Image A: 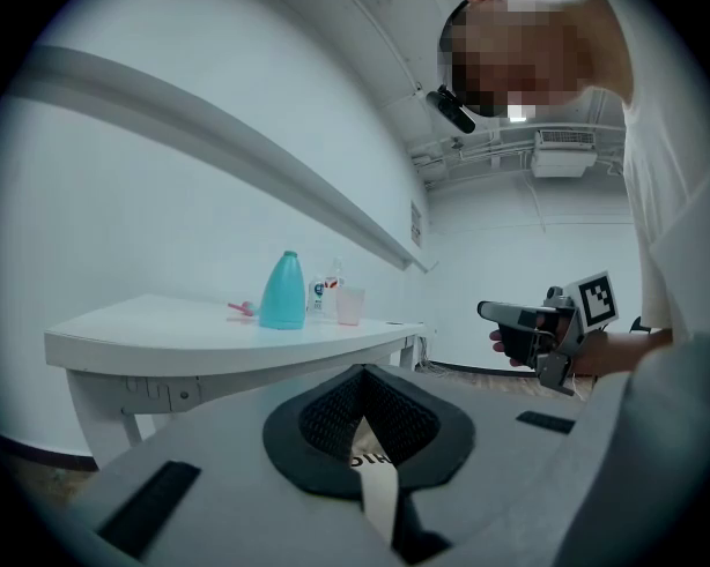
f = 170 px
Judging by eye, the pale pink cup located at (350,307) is 44.6 cm from the camera.
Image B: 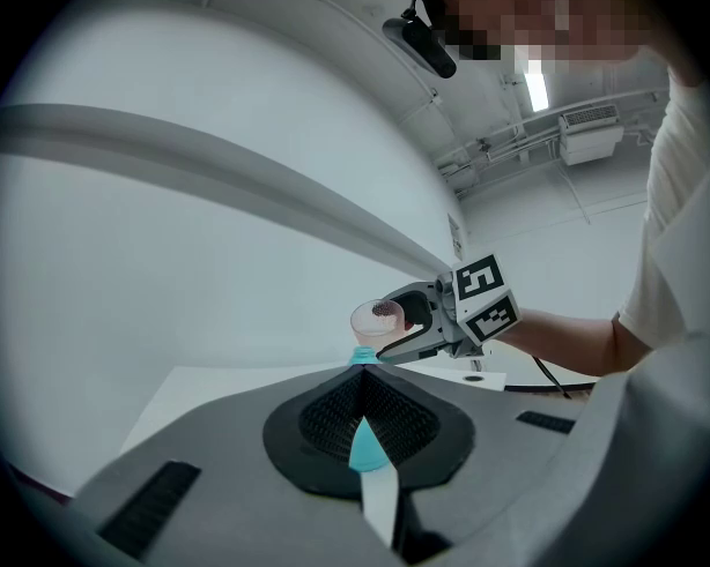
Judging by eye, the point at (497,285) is 14.5 cm from the camera.
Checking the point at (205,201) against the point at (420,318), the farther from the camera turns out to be the point at (205,201).
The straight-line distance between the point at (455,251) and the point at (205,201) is 215.5 cm.
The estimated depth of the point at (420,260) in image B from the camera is 144.4 cm.
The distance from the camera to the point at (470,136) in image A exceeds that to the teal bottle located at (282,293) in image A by 146.4 cm.
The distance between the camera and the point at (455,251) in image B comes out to 181.0 cm.
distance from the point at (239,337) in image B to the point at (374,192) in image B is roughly 96.7 cm
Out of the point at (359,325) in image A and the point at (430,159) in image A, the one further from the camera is the point at (430,159) in image A.
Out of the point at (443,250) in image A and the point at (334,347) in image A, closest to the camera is the point at (334,347) in image A.
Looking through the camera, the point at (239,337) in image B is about 54.6 cm away.
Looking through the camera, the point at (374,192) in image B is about 93.0 cm away.
